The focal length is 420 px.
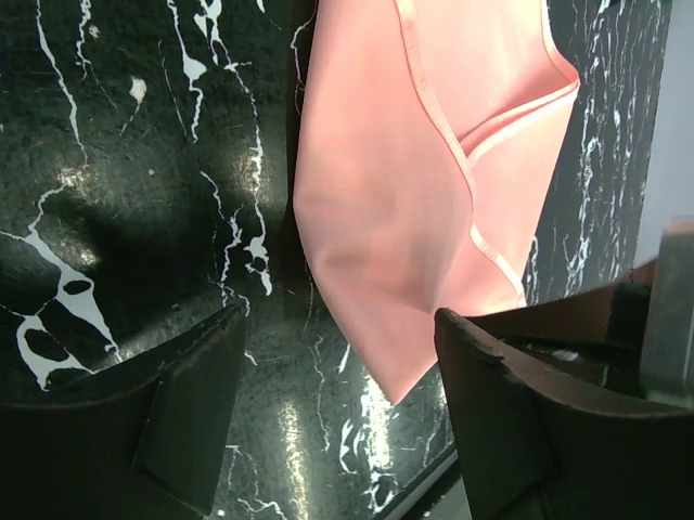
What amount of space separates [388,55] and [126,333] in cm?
15.2

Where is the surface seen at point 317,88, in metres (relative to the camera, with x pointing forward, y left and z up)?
(0.170, 0.013, 0.071)

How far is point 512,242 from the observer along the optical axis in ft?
0.97

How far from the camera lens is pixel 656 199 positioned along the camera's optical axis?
2.099ft

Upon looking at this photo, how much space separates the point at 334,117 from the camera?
17.7 cm

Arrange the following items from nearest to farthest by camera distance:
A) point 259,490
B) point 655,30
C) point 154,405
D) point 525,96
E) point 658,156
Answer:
point 154,405, point 259,490, point 525,96, point 655,30, point 658,156

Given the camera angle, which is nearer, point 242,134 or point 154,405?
point 154,405

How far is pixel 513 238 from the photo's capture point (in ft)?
0.97

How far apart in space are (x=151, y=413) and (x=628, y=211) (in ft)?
2.17

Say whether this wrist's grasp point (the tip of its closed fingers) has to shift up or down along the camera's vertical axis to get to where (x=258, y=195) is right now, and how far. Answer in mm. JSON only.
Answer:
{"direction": "up", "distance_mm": 47}

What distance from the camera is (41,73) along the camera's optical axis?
11.7 centimetres

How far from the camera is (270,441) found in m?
0.20

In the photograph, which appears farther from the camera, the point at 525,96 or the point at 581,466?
the point at 525,96

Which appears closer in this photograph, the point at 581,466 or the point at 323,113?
the point at 581,466

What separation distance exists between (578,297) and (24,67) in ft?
0.62

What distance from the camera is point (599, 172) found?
18.28 inches

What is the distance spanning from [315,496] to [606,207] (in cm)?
47.3

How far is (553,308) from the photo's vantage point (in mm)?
168

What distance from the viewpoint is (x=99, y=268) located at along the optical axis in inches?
5.35

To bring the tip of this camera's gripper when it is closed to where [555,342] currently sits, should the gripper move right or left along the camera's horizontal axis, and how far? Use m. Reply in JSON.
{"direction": "right", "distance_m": 0.082}

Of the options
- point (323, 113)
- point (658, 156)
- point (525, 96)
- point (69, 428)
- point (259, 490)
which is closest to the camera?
point (69, 428)

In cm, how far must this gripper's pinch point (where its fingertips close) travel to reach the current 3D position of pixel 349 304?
2.9

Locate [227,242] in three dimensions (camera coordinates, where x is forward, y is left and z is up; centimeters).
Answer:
(16.6, 4.8, 0.9)

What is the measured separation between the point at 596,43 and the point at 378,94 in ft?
1.09

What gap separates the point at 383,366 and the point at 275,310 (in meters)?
0.05

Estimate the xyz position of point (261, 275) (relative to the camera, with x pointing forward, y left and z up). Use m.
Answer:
(0.180, 0.037, -0.005)

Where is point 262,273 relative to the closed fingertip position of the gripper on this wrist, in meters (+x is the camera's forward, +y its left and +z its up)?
(0.031, 0.035, 0.015)
